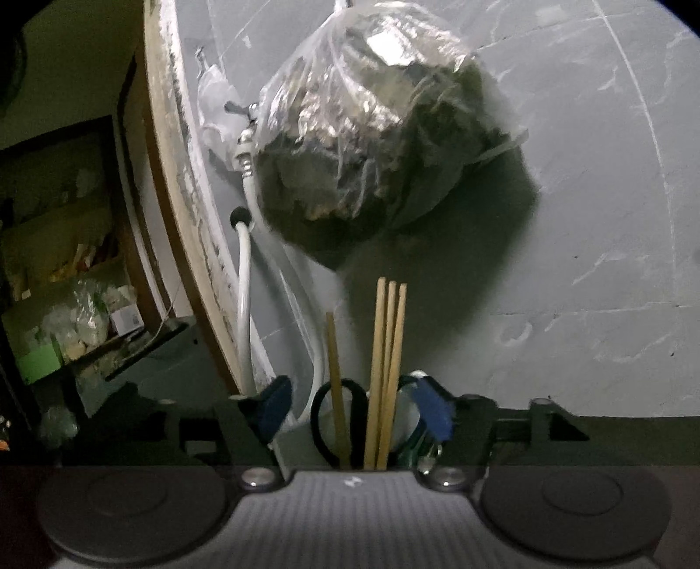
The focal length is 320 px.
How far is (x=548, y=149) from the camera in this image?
0.25 metres

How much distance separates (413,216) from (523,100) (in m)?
0.18

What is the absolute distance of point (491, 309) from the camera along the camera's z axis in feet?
1.20

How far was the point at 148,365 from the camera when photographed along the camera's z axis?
0.76 metres

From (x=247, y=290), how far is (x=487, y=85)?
1.299ft

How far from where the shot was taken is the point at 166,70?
0.45 m

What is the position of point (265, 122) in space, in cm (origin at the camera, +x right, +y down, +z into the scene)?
(-7.8, -16.1, 25.2)

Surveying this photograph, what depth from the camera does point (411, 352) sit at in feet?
1.56

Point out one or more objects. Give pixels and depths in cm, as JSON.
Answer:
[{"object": "chopsticks", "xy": [387, 350], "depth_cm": 20.8}, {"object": "white hose", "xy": [243, 307], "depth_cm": 44.3}]

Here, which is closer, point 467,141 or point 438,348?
point 467,141

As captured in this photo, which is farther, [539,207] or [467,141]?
[539,207]

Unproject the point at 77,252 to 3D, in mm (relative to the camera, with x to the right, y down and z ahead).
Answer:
(-1383, -247, 1179)

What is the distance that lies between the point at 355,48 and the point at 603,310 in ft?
1.15

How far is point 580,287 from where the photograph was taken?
28.1cm

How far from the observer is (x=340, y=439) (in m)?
0.19

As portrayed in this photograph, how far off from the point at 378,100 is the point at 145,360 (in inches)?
34.15

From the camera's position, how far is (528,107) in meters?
0.25

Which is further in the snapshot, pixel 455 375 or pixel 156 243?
pixel 156 243
